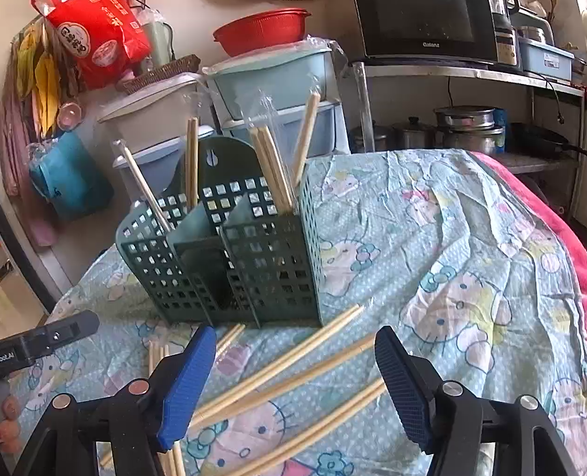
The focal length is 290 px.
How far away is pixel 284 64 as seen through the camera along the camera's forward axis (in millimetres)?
640

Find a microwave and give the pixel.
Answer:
[424,17]

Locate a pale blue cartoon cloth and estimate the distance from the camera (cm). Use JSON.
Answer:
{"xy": [461, 278], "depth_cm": 23.7}

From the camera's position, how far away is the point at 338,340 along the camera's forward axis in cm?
22.3

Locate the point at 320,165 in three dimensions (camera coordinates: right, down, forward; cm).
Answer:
(5.9, -15.8, 60.7)

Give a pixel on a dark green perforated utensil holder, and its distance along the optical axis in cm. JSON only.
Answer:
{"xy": [222, 260], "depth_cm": 22.5}

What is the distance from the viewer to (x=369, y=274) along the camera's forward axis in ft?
0.939

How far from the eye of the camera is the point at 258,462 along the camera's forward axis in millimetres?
144

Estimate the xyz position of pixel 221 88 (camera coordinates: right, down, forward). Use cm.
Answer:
(-19.5, -41.0, 69.2)

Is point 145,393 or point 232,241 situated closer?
point 145,393

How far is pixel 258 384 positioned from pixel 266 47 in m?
0.784

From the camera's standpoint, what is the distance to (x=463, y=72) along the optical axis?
0.633 meters

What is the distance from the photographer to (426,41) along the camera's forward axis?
0.574m

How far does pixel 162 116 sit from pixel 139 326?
65.0 cm

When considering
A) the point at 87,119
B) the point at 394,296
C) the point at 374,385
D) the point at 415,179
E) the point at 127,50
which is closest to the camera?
the point at 374,385

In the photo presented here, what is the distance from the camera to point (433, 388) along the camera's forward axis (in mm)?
70

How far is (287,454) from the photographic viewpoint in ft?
0.481

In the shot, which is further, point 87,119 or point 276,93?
point 87,119

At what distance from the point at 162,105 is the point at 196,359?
2.626 ft

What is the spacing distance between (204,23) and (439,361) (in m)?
1.196
